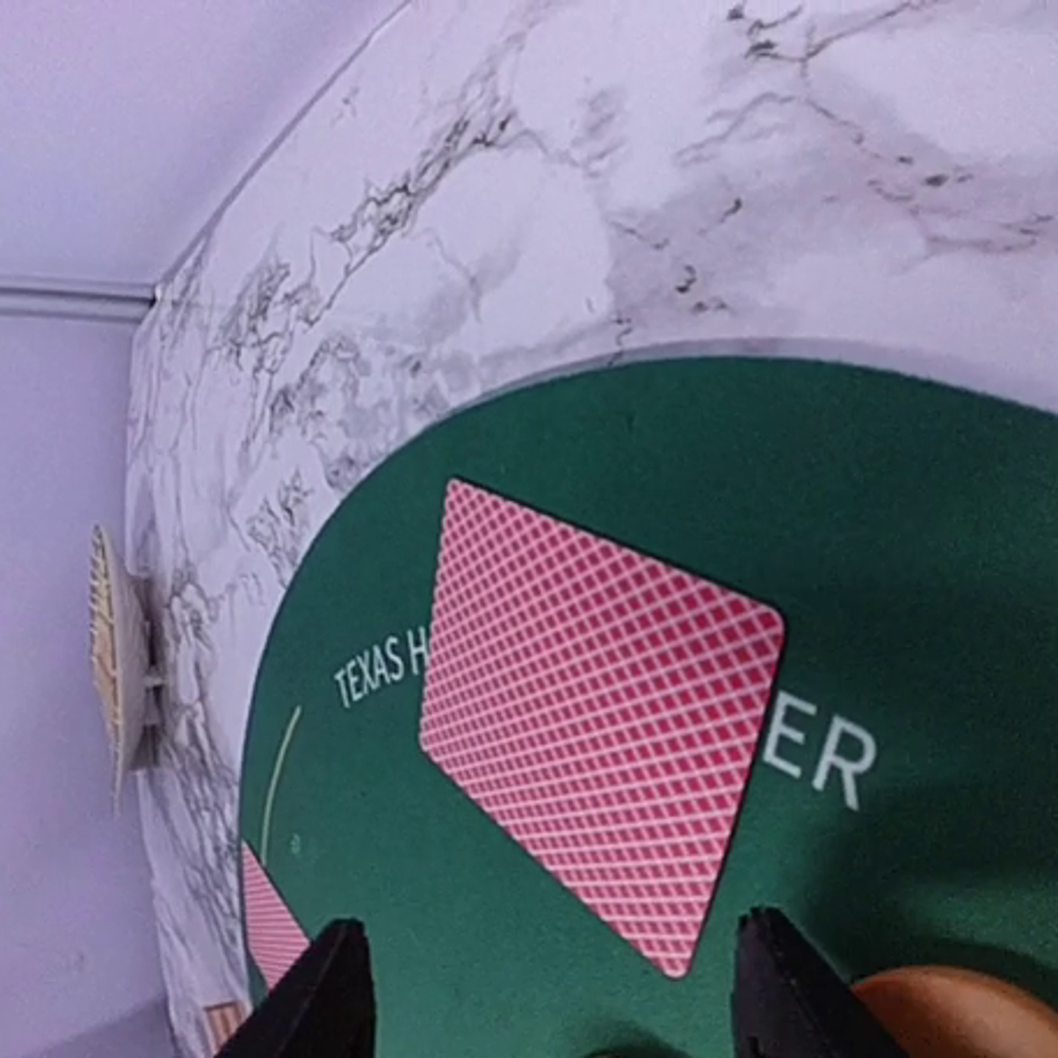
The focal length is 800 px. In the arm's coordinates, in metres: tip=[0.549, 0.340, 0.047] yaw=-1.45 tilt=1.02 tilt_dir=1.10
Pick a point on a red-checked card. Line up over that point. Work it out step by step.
Red-checked card: at (599, 678)
Spot straight below the gripper: (709, 899)
Error right in the picture ≈ -0.025 m
Error up in the picture ≈ 0.032 m
Picture right, in the arm's axes = (cos(yaw), sin(yaw)) = (cos(-1.45), sin(-1.45)) = (0.121, -0.993)
Picture up, in the arm's axes = (-sin(yaw), cos(yaw)) = (0.993, 0.121)
Move = error right × picture right + error up × picture up = -0.025 × (0.121, -0.993) + 0.032 × (0.993, 0.121) = (0.029, 0.029) m
Goal = tip + move = (0.549, 0.340) + (0.029, 0.029) = (0.578, 0.369) m
Distance to move = √(0.029² + 0.029²) = 0.041 m
Lined up before the move (within 0.02 m)? 0.041 ≥ 0.02, so no
